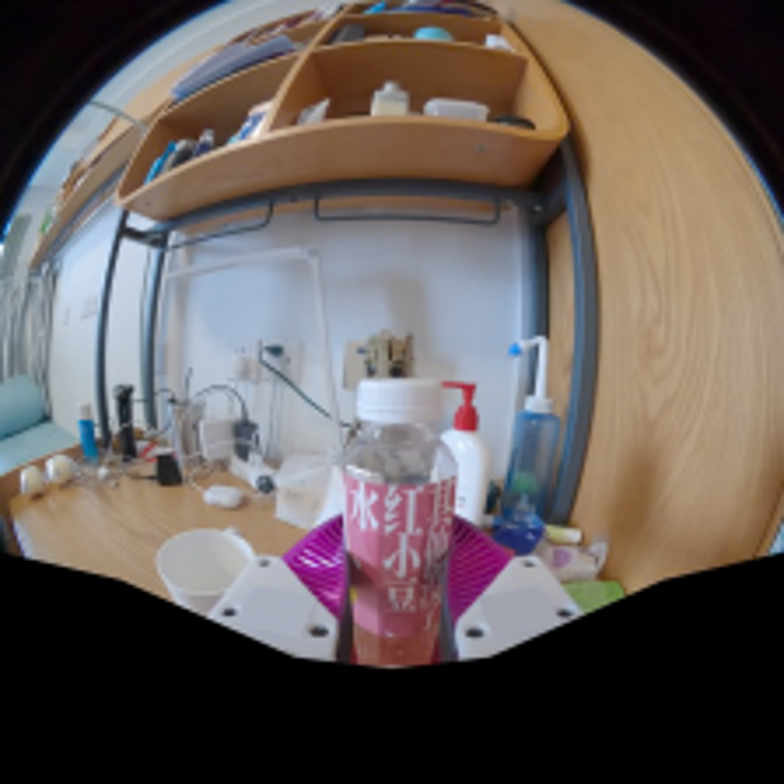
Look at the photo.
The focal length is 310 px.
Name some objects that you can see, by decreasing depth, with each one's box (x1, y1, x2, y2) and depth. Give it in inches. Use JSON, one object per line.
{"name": "black power adapter", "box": [231, 420, 259, 462], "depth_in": 18.9}
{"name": "white computer mouse", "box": [203, 486, 245, 508], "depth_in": 14.5}
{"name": "small blue bottle", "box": [494, 336, 560, 556], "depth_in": 13.0}
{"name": "white plastic container", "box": [441, 382, 490, 525], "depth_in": 12.3}
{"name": "green sponge", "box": [564, 581, 626, 612], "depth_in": 7.7}
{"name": "white mug", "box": [158, 528, 256, 616], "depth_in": 6.5}

